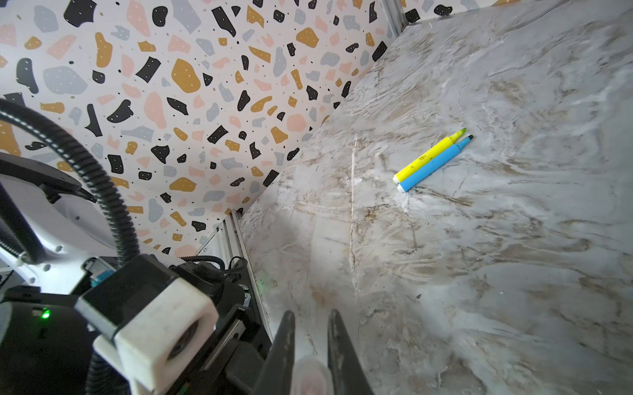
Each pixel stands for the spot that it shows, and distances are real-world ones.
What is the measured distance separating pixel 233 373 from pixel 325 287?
8.79 inches

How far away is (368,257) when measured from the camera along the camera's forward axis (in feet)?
1.08

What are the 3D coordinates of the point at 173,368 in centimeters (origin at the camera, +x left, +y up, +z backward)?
(6.1, -7.2, -9.8)

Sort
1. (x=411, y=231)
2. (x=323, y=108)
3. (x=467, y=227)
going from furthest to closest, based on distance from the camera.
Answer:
(x=323, y=108)
(x=411, y=231)
(x=467, y=227)

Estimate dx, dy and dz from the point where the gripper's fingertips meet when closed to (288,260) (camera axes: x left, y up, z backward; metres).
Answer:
(0.044, -0.067, -0.331)

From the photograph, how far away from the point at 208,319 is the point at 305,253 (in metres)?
0.30

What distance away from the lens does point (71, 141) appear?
0.370 ft

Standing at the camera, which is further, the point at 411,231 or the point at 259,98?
the point at 259,98

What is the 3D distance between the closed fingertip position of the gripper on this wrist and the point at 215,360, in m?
0.09

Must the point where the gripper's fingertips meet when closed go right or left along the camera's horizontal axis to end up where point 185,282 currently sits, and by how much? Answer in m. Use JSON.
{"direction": "left", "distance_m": 0.059}

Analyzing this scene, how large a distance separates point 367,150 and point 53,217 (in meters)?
0.48

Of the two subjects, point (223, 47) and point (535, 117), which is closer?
point (535, 117)

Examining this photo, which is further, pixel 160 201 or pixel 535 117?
pixel 160 201

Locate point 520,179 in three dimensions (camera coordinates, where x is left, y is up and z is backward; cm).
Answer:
(-24.6, 1.7, -26.2)

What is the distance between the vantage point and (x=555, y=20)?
0.35m

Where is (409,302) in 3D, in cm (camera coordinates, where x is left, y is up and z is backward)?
(-11.6, -12.0, -26.5)

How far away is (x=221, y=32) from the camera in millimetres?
516

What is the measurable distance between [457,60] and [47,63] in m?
0.79

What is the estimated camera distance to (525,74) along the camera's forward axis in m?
0.33

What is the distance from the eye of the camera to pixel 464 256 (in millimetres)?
256

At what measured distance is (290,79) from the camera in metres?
0.61

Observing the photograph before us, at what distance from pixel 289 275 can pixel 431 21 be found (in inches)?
26.41

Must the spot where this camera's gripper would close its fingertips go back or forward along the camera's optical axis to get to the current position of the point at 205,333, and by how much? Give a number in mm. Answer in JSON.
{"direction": "forward", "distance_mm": 17}

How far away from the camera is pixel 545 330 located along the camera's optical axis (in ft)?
0.63

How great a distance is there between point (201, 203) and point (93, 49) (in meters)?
0.38

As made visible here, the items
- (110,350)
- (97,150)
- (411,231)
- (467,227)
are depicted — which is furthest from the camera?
(97,150)

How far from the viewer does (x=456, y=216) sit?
0.28 metres
